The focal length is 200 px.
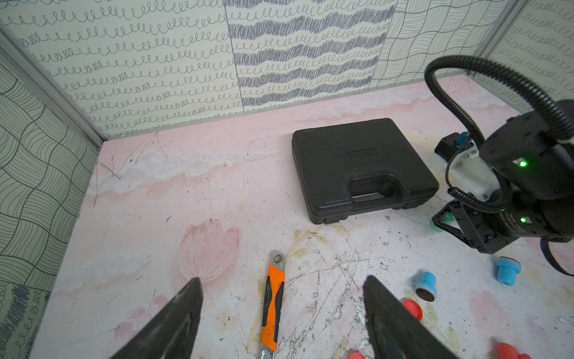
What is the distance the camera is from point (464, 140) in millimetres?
276

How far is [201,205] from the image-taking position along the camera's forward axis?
0.41m

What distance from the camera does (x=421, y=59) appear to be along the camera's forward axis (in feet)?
2.10

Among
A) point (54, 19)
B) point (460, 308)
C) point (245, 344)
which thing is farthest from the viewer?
point (54, 19)

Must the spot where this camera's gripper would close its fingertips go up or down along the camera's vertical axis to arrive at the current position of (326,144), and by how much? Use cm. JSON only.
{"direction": "up", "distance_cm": 10.6}

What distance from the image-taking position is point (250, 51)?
48.3 centimetres

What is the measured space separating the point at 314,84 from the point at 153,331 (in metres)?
0.63

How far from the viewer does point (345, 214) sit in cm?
35.3

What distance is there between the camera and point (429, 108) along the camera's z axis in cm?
57.5

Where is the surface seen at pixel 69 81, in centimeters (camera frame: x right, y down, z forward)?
(-46.2, -18.8, 43.4)

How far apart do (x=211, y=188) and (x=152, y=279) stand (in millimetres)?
178

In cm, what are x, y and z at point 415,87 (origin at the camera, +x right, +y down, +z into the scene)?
(41.9, -25.9, 63.8)

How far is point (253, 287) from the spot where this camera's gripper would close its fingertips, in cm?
25.8

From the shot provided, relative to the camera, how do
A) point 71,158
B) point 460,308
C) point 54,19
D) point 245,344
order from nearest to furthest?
point 245,344, point 460,308, point 54,19, point 71,158

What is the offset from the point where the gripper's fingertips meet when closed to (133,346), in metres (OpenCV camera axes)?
(-0.045, -0.002, -0.035)

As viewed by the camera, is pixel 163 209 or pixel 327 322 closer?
pixel 327 322

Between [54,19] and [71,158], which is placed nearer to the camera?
[54,19]

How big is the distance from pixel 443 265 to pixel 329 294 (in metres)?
0.20

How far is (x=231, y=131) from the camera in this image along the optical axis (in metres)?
0.53

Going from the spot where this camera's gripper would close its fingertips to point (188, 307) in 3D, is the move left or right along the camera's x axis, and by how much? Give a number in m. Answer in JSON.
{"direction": "left", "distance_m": 0.039}

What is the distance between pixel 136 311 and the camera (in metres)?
0.30

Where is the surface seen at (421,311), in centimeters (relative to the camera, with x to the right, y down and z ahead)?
(20.2, 18.8, 29.4)

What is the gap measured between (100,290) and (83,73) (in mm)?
414

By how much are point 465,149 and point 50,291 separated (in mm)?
690

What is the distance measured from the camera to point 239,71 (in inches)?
20.11

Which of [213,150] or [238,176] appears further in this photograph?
[213,150]

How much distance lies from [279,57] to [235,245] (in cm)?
43.4
